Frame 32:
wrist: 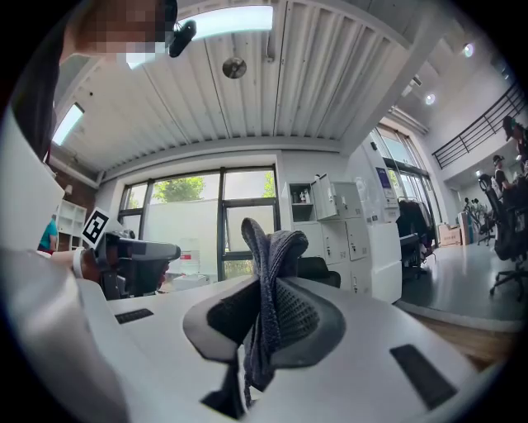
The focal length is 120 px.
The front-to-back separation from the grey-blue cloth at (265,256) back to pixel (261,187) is 2.1 m.
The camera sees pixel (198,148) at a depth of 1.9 m.
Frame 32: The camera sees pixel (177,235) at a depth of 1.9 m.
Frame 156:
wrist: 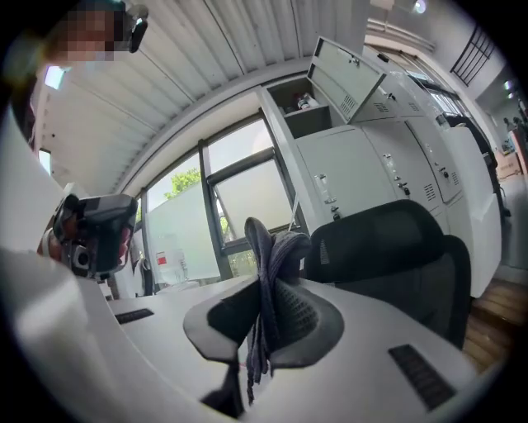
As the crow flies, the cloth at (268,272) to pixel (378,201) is 0.5 m.
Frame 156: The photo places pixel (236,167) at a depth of 1.4 m.
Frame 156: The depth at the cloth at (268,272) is 0.1 m.
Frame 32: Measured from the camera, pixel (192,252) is 1.3 m away.
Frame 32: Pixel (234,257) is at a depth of 1.8 m.
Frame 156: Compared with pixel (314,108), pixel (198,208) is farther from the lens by 1.0 m.
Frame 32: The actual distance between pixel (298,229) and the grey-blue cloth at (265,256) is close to 1.2 m.
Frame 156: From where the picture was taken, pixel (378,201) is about 0.4 m away.
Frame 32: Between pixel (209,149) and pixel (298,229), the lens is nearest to pixel (298,229).
